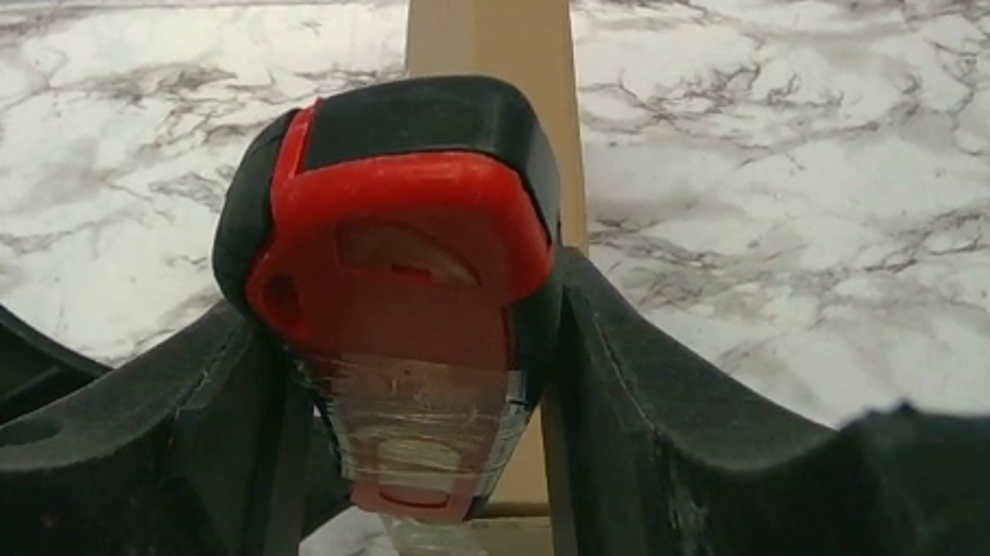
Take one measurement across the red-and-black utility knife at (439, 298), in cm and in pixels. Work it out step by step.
True span ≈ 3.8 cm
Edges: (232, 302), (559, 296)
Span in pixels = √((559 − 232)² + (302 − 296)²) = 327 px
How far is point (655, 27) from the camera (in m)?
0.603
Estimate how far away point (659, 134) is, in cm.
54.1
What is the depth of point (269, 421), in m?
0.110
